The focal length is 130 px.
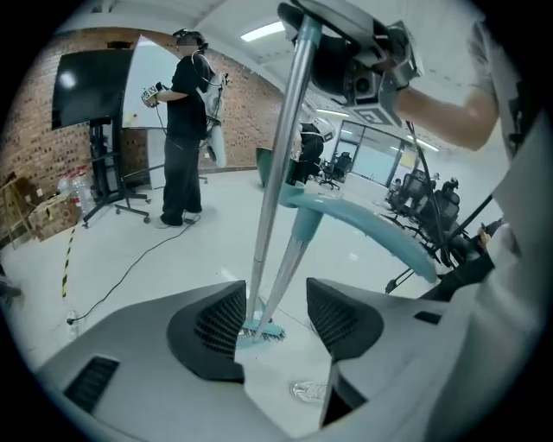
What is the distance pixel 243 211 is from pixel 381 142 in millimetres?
6305

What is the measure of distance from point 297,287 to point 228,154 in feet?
9.933

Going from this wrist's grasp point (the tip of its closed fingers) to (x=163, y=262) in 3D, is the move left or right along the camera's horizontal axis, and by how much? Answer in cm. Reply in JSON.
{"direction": "left", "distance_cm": 75.2}

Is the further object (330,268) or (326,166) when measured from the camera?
(326,166)

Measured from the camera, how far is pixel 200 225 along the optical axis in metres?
1.069

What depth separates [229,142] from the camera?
2583 mm

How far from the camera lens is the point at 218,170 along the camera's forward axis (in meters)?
2.681

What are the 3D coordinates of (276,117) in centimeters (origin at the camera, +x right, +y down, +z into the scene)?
(-6.9, -306.0, 338.8)

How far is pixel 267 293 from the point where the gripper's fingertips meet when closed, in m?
0.701

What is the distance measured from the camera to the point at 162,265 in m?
0.639

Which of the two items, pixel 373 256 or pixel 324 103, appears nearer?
pixel 373 256

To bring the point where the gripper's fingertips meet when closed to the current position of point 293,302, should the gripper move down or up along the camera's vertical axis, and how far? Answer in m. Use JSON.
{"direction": "down", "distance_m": 0.430}

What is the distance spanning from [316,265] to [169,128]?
4.905 ft

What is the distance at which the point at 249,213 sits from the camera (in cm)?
145.1

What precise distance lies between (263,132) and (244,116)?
2.800ft

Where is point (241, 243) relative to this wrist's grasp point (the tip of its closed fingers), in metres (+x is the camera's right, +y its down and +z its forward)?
(-0.301, 0.152, 0.893)

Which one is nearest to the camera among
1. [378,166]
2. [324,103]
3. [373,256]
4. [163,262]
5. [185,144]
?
[163,262]

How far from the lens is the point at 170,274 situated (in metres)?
0.610

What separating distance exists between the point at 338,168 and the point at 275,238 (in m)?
4.012

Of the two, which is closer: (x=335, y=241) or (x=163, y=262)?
(x=163, y=262)

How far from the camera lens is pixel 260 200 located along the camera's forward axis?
1.825 metres

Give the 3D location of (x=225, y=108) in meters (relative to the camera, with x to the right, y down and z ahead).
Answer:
(-1.077, -2.229, 2.061)

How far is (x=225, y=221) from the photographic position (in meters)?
1.217

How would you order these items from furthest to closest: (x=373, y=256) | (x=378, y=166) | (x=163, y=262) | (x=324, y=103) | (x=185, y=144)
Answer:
(x=378, y=166)
(x=324, y=103)
(x=373, y=256)
(x=185, y=144)
(x=163, y=262)

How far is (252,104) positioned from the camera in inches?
99.18

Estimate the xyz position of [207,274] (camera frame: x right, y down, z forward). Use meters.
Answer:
(-0.426, 0.345, 0.695)

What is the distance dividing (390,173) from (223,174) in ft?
20.462
